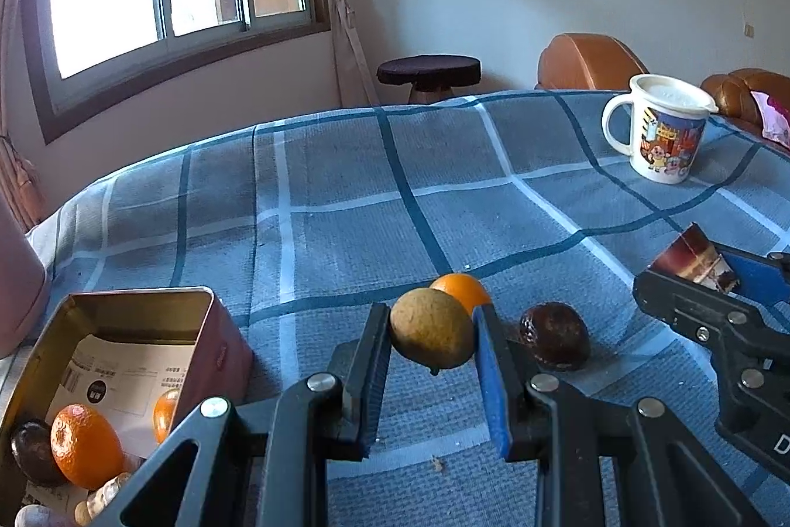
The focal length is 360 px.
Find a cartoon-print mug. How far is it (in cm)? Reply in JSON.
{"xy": [670, 114], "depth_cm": 27.6}
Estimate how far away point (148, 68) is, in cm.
89.1
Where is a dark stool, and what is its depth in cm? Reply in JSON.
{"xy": [432, 75], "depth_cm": 191.4}
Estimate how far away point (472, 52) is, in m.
2.278
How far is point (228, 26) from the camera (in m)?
1.305
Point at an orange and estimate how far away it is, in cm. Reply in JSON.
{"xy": [462, 286], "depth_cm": 18.1}
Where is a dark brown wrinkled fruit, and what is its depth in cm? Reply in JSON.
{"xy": [553, 331], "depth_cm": 15.9}
